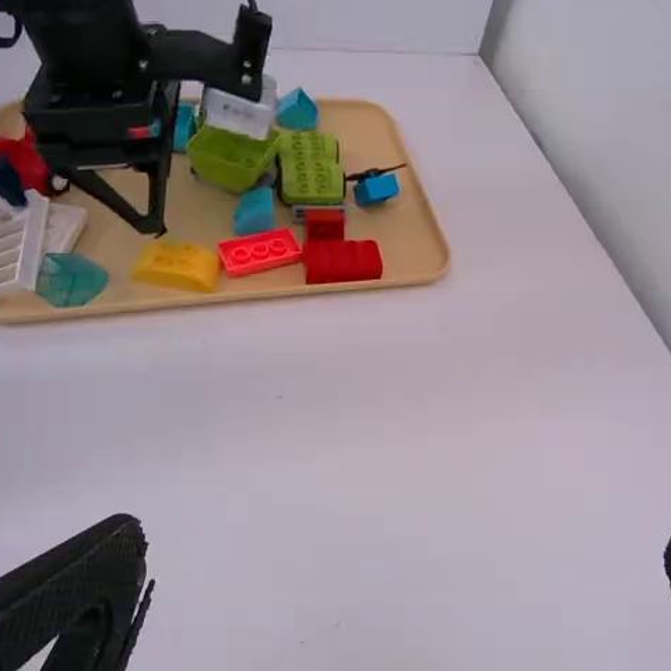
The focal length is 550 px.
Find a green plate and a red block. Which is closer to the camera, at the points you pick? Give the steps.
Green plate: pixel (309, 168), depth ≈ 51.2 cm
Red block: pixel (343, 263), depth ≈ 45.4 cm
Comparison: 45.4 < 51.2
Closer: red block
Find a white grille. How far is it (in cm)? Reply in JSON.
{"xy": [10, 255], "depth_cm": 39.3}
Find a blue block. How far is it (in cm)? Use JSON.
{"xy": [376, 188], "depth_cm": 50.2}
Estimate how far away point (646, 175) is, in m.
0.536
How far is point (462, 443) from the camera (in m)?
0.403
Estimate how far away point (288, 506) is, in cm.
35.3
